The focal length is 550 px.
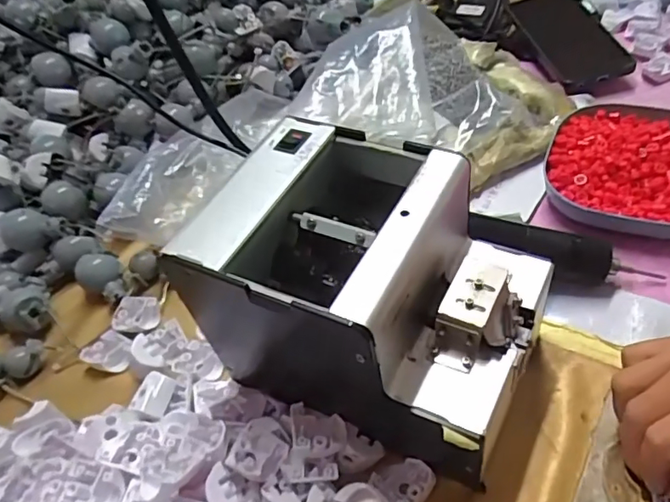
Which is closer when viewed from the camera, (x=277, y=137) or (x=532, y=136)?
(x=277, y=137)

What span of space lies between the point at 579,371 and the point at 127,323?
1.136ft

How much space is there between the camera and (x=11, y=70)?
2.232 feet

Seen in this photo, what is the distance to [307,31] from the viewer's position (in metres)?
0.647

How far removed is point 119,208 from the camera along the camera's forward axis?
454 millimetres

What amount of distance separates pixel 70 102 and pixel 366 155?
1.349 ft

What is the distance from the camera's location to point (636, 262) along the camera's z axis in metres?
0.412

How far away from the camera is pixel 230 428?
352 mm

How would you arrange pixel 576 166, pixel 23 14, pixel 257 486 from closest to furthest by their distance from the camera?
pixel 257 486, pixel 576 166, pixel 23 14

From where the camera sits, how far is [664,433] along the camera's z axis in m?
0.248

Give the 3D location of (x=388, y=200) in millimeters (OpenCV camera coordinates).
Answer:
(34, -31, 348)

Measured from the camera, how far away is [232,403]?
348mm

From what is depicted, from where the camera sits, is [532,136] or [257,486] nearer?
[257,486]

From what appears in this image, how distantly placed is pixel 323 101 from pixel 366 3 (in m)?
0.331

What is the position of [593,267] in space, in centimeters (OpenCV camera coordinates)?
(19.1, 1.3, 39.4)

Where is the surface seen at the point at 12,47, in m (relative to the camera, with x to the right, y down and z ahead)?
(-0.372, -0.233, 0.688)

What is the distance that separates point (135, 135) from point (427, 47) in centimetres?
30.9

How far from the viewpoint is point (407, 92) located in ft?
1.438

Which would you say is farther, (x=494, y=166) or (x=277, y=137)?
(x=494, y=166)

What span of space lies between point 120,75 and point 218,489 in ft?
1.547

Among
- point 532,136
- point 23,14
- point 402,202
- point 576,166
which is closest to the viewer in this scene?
point 402,202

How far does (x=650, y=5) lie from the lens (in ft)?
2.202

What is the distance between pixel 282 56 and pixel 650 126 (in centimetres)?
39.4
